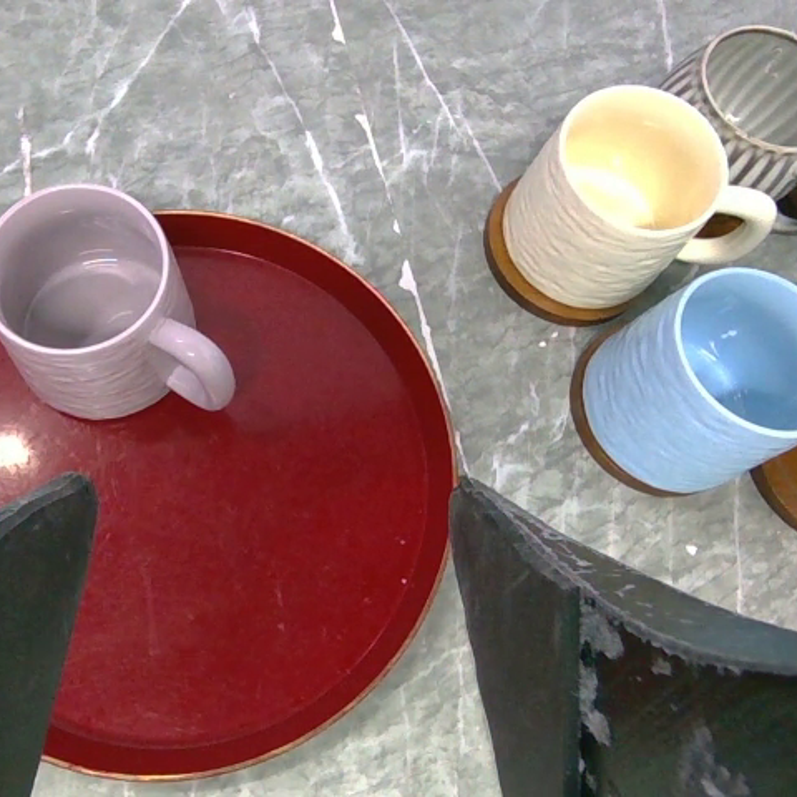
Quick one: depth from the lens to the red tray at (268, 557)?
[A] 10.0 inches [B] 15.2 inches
[B]
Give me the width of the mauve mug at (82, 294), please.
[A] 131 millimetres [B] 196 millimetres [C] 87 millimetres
[C]
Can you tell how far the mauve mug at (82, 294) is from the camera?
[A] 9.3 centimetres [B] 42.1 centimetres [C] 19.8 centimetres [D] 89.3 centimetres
[B]
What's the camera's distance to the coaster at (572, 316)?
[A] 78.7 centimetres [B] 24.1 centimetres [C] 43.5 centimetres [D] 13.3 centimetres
[C]
